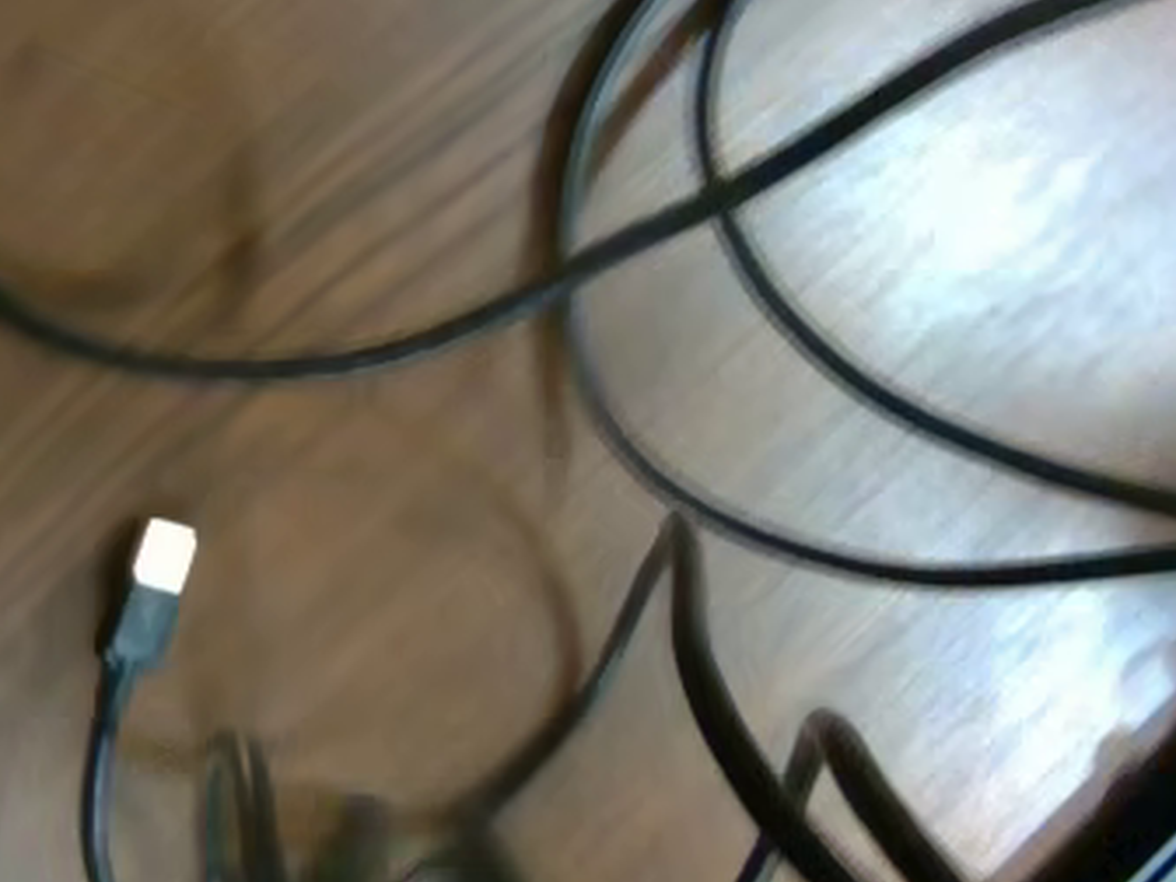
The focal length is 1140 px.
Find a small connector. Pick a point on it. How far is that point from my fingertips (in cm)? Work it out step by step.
Where the fingertips would meet: pixel (421, 855), depth ~ 9.5 cm
Small connector: pixel (145, 614), depth ~ 25.8 cm
Forward = object depth - fingertip depth = 25.8 - 9.5 = 16.3 cm
Right of the fingertips ~ -6.4 cm
Down from the fingertips ~ 0.3 cm
Straight-line distance = sqrt(forward**2 + right**2 + down**2) = sqrt(16.3**2 + (-6.4)**2 + 0.3**2) = 17.5 cm
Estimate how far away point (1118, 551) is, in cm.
37.0
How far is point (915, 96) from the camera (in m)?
0.29
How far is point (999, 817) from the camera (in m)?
0.39
